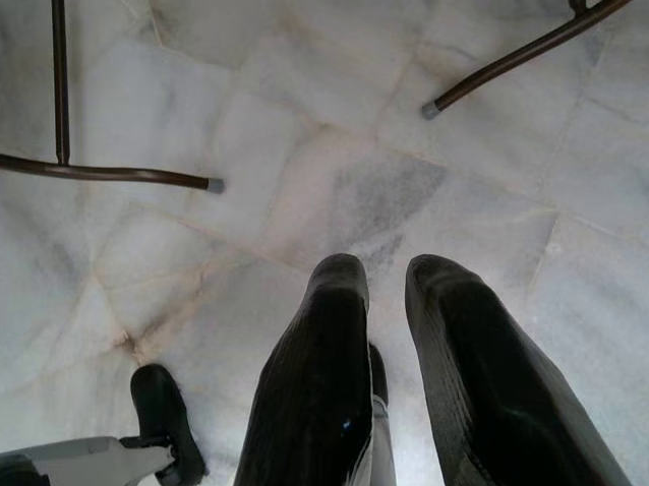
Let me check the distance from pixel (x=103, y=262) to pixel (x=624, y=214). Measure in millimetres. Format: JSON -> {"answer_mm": 863}
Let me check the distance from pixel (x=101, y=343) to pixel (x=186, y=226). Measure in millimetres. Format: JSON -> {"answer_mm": 244}
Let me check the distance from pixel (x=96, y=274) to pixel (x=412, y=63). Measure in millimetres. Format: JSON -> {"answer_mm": 671}
